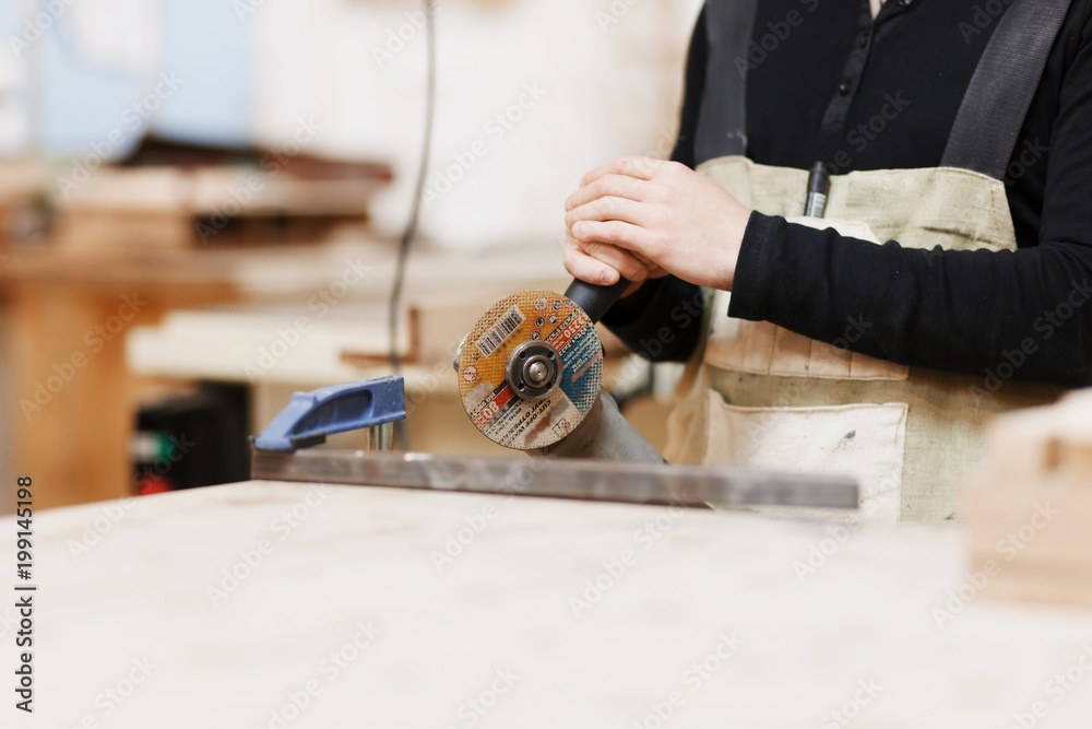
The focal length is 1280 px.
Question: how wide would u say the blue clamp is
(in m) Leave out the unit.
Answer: 0.038

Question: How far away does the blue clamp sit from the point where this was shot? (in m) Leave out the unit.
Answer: 1.054

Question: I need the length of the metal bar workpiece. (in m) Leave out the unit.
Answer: 0.459

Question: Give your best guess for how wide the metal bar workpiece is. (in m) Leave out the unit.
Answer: 0.027

